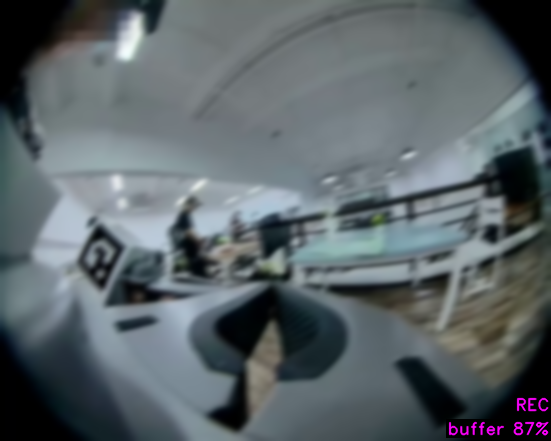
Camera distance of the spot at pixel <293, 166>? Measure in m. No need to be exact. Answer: 4.6
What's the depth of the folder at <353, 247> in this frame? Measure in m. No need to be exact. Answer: 0.8
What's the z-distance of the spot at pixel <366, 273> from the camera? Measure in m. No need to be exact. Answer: 1.5
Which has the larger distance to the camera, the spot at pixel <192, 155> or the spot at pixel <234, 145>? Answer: spot at pixel <234, 145>
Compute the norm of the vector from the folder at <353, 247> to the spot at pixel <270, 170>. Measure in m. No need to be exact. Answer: 3.5
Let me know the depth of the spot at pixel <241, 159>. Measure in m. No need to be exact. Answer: 3.0
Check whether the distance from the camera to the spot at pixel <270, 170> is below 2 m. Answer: No
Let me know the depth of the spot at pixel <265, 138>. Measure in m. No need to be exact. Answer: 3.5
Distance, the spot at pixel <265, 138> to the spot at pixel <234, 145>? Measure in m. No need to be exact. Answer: 1.1
